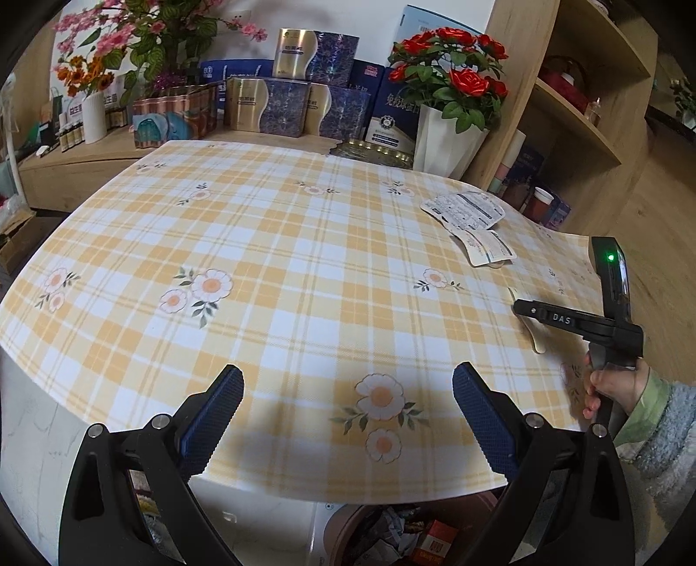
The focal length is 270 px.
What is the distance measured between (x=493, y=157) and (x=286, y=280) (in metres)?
0.563

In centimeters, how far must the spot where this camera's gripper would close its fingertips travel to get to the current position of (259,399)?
8.0

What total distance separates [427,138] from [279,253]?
1.582ft

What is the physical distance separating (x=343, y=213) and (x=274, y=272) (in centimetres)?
14.8

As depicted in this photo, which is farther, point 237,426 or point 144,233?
point 144,233

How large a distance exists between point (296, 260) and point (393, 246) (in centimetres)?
12.5

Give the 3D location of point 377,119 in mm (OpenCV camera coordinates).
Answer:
(94, -512, 686)

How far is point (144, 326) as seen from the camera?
0.571 ft

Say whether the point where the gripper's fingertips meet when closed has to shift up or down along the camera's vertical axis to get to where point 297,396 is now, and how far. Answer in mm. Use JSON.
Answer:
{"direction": "down", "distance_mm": 40}

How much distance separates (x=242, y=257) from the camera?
0.832ft

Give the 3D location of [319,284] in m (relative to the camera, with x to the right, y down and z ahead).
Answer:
(-0.025, -0.005, 0.253)

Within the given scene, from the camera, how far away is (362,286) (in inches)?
10.38

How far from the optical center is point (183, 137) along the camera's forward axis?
0.494 meters

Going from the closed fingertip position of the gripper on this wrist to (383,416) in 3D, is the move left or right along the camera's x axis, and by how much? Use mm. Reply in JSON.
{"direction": "right", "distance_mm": 27}

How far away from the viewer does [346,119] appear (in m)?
0.652

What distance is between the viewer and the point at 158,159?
37.8 cm

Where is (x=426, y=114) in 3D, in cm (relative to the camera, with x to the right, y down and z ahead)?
(18.3, -40.0, 50.0)

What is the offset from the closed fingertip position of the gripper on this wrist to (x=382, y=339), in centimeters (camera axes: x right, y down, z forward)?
(3.1, 0.8, 9.5)

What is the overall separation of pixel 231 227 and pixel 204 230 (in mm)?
33

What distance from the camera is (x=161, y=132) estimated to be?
0.465 m

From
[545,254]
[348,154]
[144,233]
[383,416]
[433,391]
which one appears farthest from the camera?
[348,154]

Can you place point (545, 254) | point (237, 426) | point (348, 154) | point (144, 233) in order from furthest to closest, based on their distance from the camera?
point (348, 154), point (545, 254), point (144, 233), point (237, 426)

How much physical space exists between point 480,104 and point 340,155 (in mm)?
351

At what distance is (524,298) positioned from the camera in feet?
1.073

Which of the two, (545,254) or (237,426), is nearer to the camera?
(237,426)

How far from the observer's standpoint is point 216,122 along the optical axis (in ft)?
2.052
